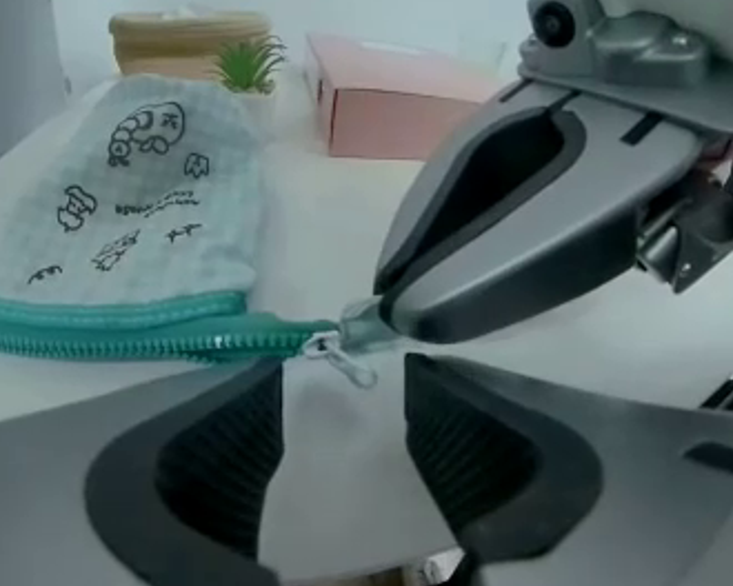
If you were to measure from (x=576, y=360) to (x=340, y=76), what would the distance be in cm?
25.4

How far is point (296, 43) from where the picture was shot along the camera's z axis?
0.497 m

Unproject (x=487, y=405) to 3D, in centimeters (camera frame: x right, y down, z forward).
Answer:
(2.7, 2.7, 7.8)

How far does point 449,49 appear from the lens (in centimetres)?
56.2

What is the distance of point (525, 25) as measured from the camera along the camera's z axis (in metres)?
0.541

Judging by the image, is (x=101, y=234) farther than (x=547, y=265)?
Yes

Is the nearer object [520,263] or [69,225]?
[520,263]

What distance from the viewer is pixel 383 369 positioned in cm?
14.0

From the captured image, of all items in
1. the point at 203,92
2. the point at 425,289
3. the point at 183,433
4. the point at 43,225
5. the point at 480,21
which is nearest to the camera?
the point at 183,433

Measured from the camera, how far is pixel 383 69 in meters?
0.272

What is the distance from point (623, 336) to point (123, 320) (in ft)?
0.776

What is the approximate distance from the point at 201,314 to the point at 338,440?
0.067 metres

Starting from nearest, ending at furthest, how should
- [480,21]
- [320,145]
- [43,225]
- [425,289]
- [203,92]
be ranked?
[425,289], [43,225], [203,92], [320,145], [480,21]

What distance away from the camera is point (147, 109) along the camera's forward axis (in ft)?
0.460

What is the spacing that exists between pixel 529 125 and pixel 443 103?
0.522ft

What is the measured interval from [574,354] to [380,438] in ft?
0.342

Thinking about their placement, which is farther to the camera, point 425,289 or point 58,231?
point 58,231

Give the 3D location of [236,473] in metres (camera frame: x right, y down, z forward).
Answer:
(-0.031, 0.047, 0.081)

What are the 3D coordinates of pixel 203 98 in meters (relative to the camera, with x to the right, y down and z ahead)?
(-0.095, -0.107, 0.157)

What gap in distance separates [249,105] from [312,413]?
21.3 cm

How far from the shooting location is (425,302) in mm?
92

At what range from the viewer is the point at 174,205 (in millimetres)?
158

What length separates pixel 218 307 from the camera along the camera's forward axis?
12.3 centimetres
